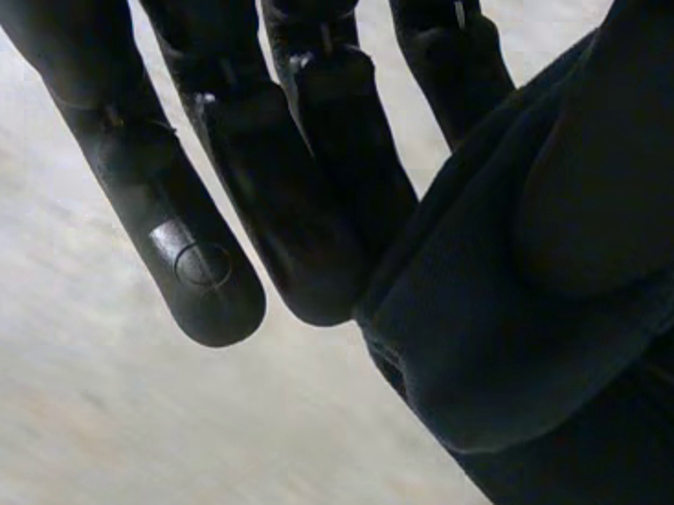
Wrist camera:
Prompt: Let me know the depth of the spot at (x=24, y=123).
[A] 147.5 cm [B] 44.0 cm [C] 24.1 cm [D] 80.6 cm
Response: [D] 80.6 cm

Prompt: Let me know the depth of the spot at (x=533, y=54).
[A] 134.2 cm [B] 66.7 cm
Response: [B] 66.7 cm

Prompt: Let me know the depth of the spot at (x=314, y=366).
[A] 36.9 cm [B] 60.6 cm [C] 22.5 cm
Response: [B] 60.6 cm

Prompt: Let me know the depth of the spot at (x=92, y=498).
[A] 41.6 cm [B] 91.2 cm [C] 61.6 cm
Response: [C] 61.6 cm

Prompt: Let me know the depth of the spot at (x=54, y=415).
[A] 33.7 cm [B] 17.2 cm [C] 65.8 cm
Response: [C] 65.8 cm

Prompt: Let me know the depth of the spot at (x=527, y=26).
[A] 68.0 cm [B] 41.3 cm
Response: [A] 68.0 cm

